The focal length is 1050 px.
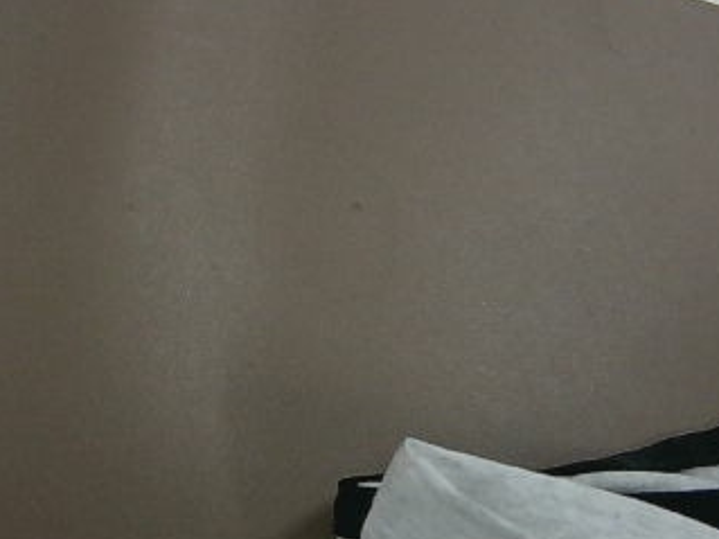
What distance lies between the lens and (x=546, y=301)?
0.961 ft

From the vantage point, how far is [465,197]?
30.2 centimetres

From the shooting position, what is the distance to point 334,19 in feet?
1.050

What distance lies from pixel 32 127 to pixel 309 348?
93 millimetres

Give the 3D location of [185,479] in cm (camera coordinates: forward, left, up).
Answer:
(23.9, 4.0, -4.8)

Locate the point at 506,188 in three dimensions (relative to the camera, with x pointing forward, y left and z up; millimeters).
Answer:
(308, -43, 24)

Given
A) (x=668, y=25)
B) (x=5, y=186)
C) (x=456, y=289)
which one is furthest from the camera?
(x=668, y=25)

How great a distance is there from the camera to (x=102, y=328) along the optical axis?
250 millimetres

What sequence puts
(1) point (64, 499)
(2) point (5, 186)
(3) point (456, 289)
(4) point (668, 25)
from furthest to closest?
1. (4) point (668, 25)
2. (3) point (456, 289)
3. (2) point (5, 186)
4. (1) point (64, 499)

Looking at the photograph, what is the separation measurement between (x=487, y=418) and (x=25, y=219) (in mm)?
127

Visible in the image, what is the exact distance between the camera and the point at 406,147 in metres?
0.305

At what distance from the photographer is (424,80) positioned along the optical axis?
31.9 cm

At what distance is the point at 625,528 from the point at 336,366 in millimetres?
78

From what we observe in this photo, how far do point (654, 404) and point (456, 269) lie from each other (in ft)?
0.212

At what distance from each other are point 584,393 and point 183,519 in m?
0.113

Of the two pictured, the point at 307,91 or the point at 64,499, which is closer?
the point at 64,499

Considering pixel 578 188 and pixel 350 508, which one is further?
pixel 578 188

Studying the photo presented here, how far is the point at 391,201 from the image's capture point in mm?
294

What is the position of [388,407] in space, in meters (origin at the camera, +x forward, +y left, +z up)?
(0.263, -0.007, -0.034)

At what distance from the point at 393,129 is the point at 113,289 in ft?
0.321

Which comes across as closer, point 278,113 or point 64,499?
point 64,499

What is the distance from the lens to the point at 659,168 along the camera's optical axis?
330mm

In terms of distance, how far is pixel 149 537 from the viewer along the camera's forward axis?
0.230 metres
